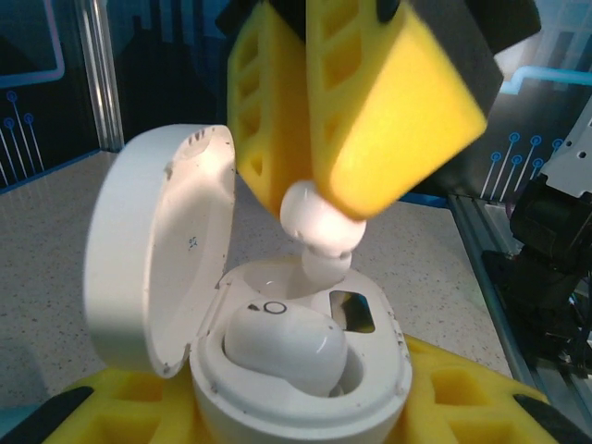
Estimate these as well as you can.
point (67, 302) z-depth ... 36.4 cm
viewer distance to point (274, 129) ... 8.7 cm
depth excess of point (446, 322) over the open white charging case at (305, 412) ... 34.0 cm
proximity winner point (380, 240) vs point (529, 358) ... Point (529, 358)
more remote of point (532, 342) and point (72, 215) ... Point (72, 215)
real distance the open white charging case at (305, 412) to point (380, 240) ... 49.4 cm
